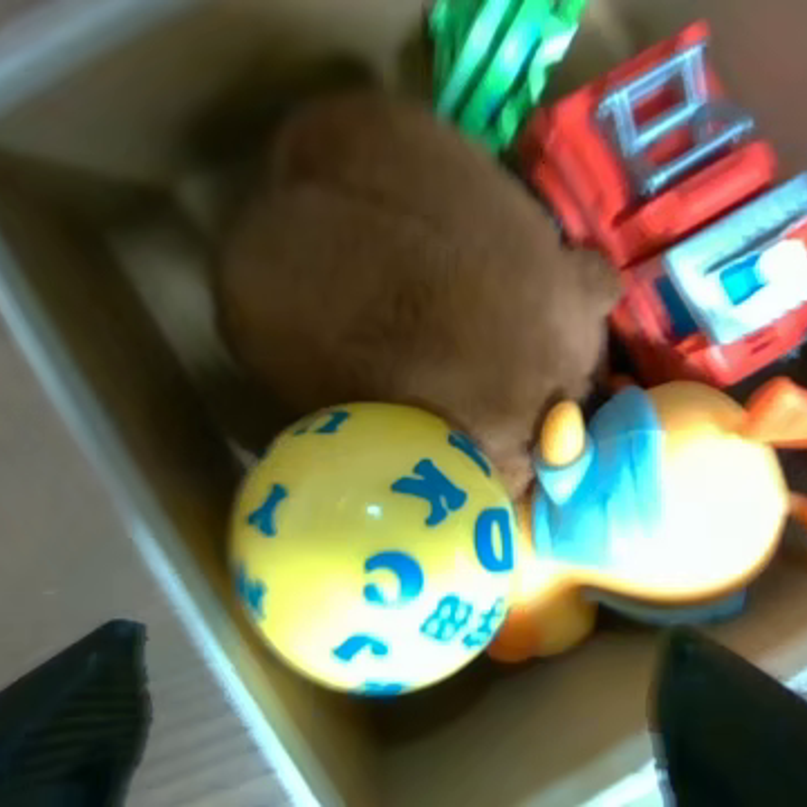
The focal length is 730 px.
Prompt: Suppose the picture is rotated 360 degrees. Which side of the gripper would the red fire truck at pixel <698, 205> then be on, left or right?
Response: Right

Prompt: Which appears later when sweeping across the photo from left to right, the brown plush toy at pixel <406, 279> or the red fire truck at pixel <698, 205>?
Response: The red fire truck

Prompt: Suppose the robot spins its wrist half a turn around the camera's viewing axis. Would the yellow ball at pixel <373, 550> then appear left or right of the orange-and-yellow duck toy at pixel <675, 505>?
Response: Right

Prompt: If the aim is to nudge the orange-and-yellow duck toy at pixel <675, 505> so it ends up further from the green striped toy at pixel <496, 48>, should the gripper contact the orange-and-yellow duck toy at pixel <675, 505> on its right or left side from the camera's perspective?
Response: Left

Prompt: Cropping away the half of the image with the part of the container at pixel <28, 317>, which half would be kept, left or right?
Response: Right

